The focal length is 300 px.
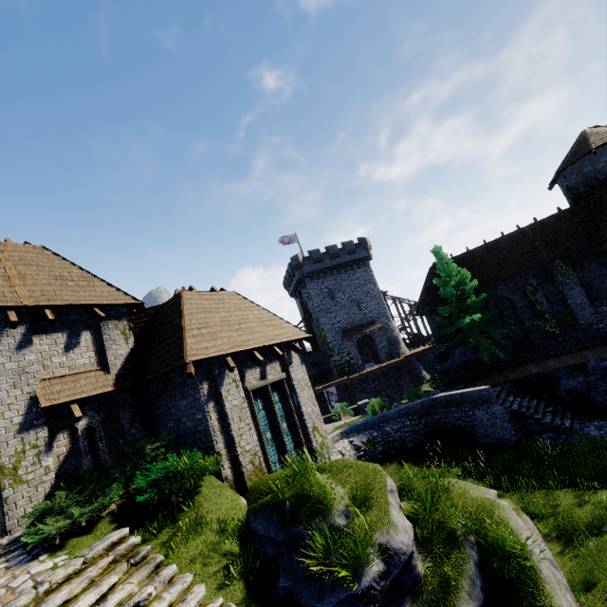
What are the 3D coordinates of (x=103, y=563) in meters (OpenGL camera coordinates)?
(-3.82, -4.98, -5.80)

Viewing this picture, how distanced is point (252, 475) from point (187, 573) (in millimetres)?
3783

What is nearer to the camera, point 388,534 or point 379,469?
point 388,534

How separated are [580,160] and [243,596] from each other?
97.0 feet

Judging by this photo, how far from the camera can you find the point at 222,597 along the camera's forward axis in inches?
220

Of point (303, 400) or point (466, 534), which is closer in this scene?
point (466, 534)

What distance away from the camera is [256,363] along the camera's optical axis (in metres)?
11.4

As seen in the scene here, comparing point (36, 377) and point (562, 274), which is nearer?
point (36, 377)

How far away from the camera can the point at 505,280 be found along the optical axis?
22250mm

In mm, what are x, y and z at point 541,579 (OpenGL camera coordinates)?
(4107, -4762, -5246)

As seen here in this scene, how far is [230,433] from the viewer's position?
970 centimetres

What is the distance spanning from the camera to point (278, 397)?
40.9ft

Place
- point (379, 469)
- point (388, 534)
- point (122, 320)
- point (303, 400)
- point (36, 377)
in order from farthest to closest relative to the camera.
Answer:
point (303, 400) → point (122, 320) → point (36, 377) → point (379, 469) → point (388, 534)

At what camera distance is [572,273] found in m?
20.4

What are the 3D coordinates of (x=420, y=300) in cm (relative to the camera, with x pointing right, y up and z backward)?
(999, 28, -2588)

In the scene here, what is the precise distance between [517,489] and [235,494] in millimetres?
10113

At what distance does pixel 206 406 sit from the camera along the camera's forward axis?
9.56 metres

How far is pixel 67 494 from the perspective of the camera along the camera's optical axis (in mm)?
7625

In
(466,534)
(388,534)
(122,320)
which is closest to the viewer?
(388,534)

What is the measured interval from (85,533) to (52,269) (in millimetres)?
8533

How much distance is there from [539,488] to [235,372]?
11485 millimetres

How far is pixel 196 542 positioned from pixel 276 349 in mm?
6711

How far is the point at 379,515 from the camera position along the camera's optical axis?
5.98 m
